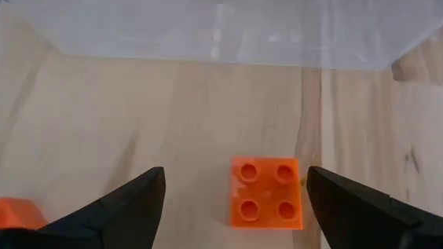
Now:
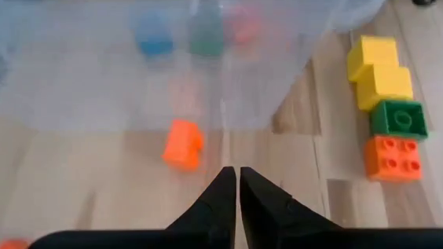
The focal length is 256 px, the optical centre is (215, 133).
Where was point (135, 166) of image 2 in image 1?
[195, 110]
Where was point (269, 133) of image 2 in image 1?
[390, 81]
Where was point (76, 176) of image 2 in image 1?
[110, 118]
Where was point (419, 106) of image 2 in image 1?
out of view
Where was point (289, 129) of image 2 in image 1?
[418, 77]
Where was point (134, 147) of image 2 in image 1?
[194, 84]
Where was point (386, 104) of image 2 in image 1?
out of view
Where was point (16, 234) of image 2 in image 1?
[20, 192]
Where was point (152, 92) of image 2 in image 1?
[218, 14]
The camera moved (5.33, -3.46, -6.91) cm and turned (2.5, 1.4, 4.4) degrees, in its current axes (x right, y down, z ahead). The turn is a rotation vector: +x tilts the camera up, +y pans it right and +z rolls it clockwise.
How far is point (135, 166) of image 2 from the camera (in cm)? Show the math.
In image 1: (195, 110)
Lens distortion: small
Corrected for the turn = (195, 110) rotated by (-2.5, -1.4, -4.4) degrees = (187, 123)
Shift in x = 187 - 135 = 52 px
Pixels from centre = 187 - 215 = -28 px
Depth = (focal length · move right - pixels from centre · move ahead) / shift = (256 · 5.33 - (-28) · (-6.91)) / 52 = (1364.48 - 193.48) / 52 = 1171 / 52 = 22.5 cm
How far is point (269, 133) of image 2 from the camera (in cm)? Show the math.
In image 1: (390, 81)
Lens distortion: small
Corrected for the turn = (390, 81) rotated by (-2.5, -1.4, -4.4) degrees = (376, 81)
Shift in x = 376 - 269 = 107 px
Pixels from centre = 376 - 215 = 161 px
Depth = (focal length · move right - pixels from centre · move ahead) / shift = (256 · 5.33 - 161 · (-6.91)) / 107 = (1364.48 - (-1112.51)) / 107 = 2476.99 / 107 = 23.1 cm
